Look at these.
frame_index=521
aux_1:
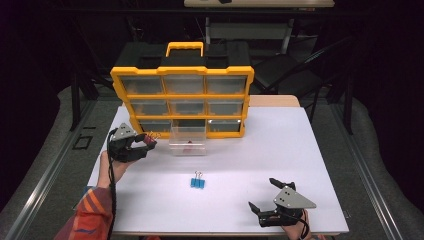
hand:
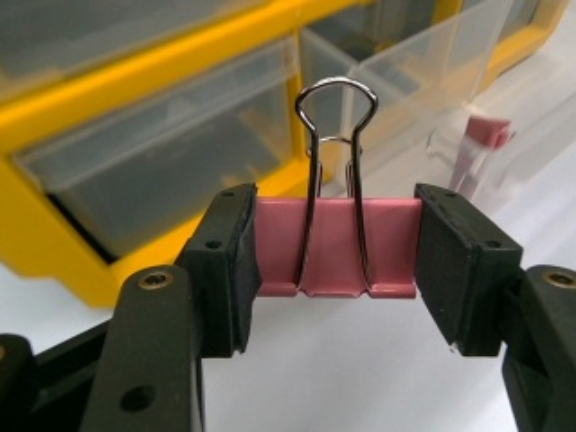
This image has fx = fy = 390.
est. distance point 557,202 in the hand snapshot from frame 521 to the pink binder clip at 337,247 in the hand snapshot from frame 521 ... 202 mm
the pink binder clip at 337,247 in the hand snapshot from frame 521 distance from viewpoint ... 99 mm
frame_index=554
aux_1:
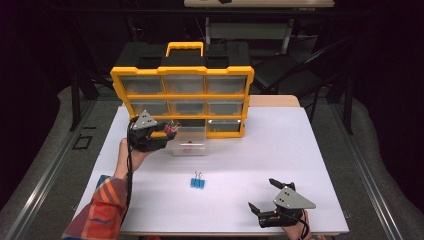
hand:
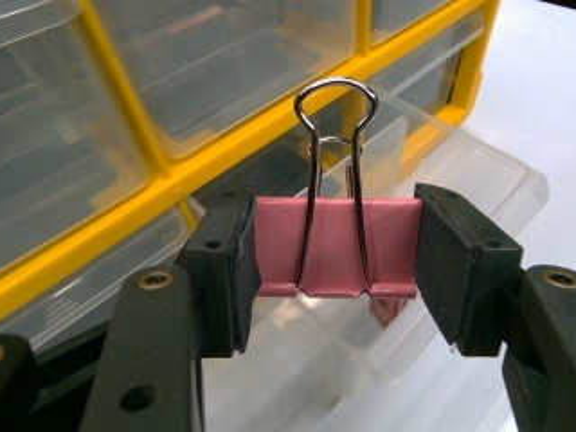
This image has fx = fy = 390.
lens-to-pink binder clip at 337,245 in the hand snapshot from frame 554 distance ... 101 mm
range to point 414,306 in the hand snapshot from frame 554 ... 131 mm
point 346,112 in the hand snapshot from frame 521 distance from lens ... 178 mm
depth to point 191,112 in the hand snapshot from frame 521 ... 157 mm
